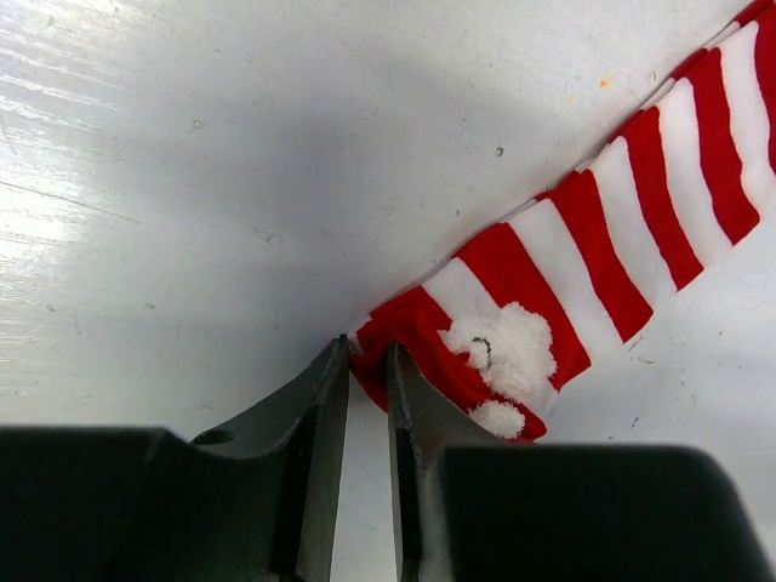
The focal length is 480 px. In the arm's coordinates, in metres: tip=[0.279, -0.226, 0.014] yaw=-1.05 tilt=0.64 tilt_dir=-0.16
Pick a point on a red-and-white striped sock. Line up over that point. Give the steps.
Red-and-white striped sock: pixel (561, 281)
Going straight down, the gripper lands at: (364, 346)
Offset right in the image: about 0.071 m
Offset up in the image: about 0.013 m
Image right, in the arm's axes = (cos(yaw), sin(yaw)) = (cos(-1.05), sin(-1.05)) = (0.498, -0.867)
Image up, in the arm's axes = (-sin(yaw), cos(yaw)) = (0.867, 0.498)
Move = offset right * image right + offset up * image up = 0.071 * (0.498, -0.867) + 0.013 * (0.867, 0.498) = (0.047, -0.055) m
New position = tip + move = (0.279, -0.226) + (0.047, -0.055) = (0.326, -0.281) m
Length of the move = sqrt(0.047^2 + (-0.055)^2) = 0.072 m
Lined up to begin with (within 0.02 m)? 0.072 >= 0.02, so no
